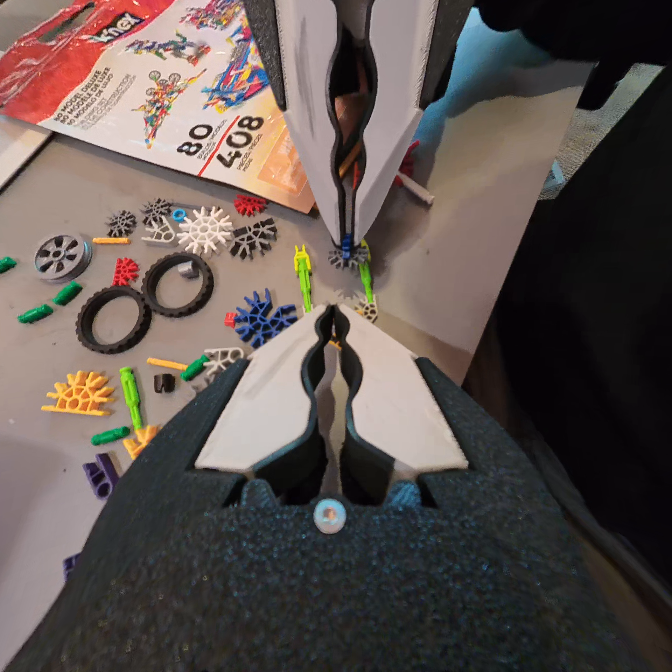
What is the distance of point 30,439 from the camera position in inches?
6.32

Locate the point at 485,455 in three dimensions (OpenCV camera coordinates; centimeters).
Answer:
(3.5, 2.8, 6.6)

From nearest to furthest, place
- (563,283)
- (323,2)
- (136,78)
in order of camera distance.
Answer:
(323,2)
(563,283)
(136,78)

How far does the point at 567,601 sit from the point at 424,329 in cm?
13.1

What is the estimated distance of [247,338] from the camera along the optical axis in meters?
0.168

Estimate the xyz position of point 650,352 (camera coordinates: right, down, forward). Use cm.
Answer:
(16.4, 0.8, 14.7)

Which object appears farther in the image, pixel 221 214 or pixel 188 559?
pixel 221 214

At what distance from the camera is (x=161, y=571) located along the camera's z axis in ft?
0.147

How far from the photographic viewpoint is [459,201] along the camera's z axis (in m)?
0.191

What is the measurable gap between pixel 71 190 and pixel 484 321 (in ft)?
1.025

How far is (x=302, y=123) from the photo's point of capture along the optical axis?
0.128 metres

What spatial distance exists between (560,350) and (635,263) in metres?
0.064

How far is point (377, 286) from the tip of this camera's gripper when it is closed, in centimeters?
3.9

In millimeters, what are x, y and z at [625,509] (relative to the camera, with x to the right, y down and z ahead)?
(176, 105, 171)

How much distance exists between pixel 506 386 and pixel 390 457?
23.9 centimetres

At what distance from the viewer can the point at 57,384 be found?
0.537ft

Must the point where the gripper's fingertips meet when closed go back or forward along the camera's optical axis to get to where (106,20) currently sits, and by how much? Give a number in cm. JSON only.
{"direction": "forward", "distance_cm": 11.5}

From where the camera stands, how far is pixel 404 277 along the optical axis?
177mm

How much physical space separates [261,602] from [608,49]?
1.239ft

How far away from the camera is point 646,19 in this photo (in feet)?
0.643

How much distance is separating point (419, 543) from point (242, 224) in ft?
0.666

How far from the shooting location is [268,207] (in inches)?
7.89

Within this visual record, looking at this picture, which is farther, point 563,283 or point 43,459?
point 563,283

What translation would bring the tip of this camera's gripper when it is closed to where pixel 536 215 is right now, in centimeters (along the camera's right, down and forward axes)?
(17.2, -8.8, 9.0)

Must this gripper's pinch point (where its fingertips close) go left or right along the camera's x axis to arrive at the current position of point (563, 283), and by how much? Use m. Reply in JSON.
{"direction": "right", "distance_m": 0.154}

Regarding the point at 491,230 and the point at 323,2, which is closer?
the point at 323,2

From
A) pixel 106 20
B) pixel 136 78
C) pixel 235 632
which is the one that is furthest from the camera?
pixel 106 20
